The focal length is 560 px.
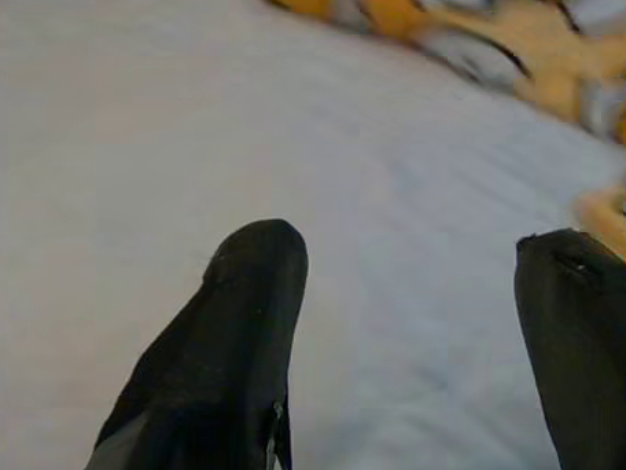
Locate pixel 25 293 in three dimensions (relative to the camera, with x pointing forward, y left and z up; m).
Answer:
(0.334, 0.162, -0.033)

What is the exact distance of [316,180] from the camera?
39.5cm

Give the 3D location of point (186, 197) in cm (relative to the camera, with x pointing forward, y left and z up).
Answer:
(38.7, 8.5, 2.5)

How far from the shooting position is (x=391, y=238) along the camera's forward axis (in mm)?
355

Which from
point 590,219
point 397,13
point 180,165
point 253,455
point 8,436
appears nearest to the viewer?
point 253,455

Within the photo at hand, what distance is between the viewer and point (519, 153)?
41.0cm

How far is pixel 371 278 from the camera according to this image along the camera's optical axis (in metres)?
0.335

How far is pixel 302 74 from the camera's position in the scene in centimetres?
50.1

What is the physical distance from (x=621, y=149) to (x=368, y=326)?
0.238 metres

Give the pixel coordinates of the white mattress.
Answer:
(126, 87)

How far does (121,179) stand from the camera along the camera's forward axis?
0.402 metres

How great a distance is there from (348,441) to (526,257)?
21.9 centimetres

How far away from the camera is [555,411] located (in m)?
0.083

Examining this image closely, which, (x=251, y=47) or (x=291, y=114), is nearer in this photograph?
(x=291, y=114)

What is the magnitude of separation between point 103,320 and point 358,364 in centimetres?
14.2

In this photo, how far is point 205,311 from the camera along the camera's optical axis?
0.075 meters

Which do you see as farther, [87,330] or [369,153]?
[369,153]

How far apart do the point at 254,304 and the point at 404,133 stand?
1.236 feet
